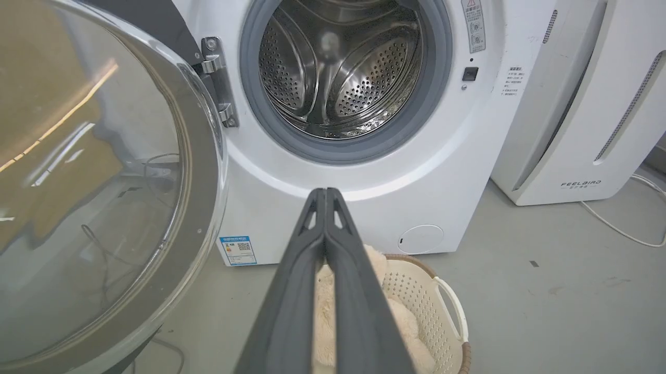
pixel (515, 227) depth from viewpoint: 30.5 in.
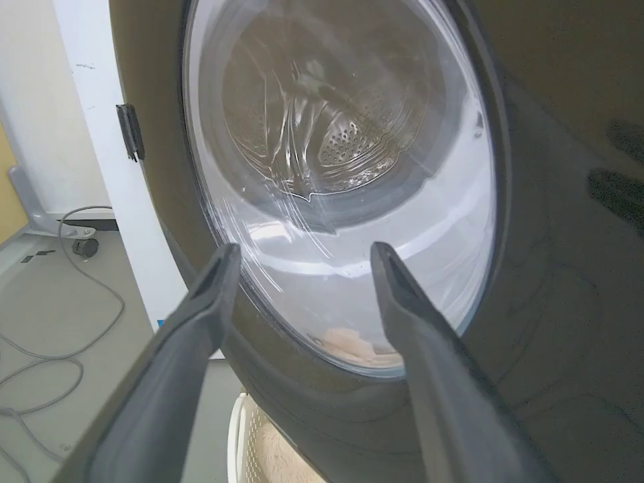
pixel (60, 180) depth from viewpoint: 36.6 in.
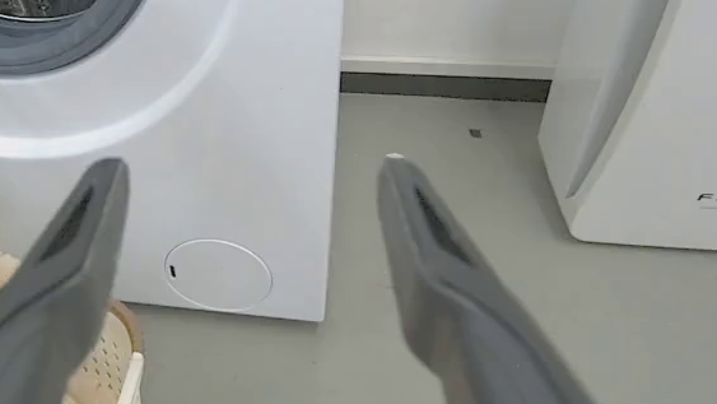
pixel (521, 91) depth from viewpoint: 42.4 in.
